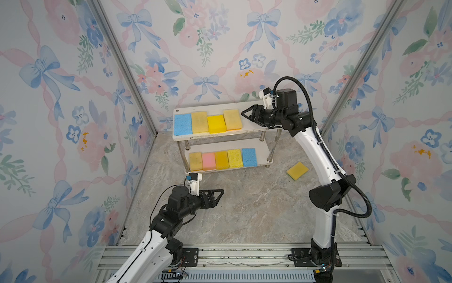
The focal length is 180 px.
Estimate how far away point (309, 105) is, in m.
0.545
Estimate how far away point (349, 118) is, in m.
1.011
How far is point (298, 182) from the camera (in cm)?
99.3
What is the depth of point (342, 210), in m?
0.535
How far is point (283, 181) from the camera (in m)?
0.996
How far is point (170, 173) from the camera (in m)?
1.024
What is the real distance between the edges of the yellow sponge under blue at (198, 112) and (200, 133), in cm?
11.0
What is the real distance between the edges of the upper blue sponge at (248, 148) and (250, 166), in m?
0.121
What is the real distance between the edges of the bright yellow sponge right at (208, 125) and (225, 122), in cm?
7.4
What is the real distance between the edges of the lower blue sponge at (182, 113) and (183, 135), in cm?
11.9
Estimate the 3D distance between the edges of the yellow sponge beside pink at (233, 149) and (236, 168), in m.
0.119
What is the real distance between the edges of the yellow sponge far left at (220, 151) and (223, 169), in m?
0.110
